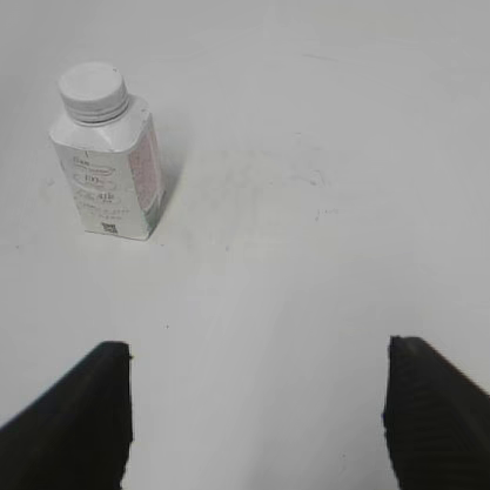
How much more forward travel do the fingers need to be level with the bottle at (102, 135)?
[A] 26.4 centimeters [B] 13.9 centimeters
A
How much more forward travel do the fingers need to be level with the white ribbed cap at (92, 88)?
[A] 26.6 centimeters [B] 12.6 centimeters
A
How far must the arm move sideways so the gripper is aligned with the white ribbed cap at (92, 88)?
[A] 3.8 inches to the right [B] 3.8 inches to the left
B
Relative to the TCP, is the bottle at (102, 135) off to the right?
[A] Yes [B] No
B
